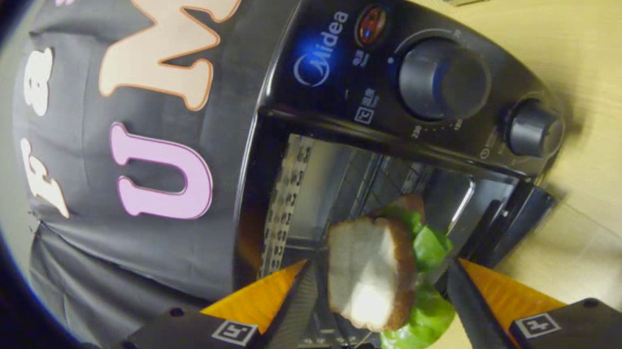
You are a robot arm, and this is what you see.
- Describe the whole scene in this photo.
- A gripper with black and orange fingers holds a piece of bread with green lettuce in front of a black Midea toaster oven. The oven has two dark knobs and a wire rack inside, and it sits on a light wooden-looking surface. Beside it is a black covering decorated with large colourful letters.
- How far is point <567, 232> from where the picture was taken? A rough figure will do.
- ~11 cm
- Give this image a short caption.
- Gripper holding a sandwich by a toaster oven
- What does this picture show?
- It shows a robot-style gripper holding bread and lettuce at the opening of a black toaster oven.
